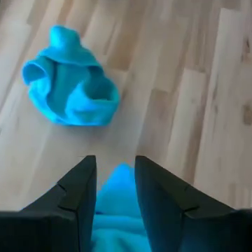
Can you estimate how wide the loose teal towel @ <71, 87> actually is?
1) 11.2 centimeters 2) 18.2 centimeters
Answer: 1
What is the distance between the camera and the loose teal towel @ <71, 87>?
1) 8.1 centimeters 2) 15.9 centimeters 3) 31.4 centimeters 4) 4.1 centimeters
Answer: 3
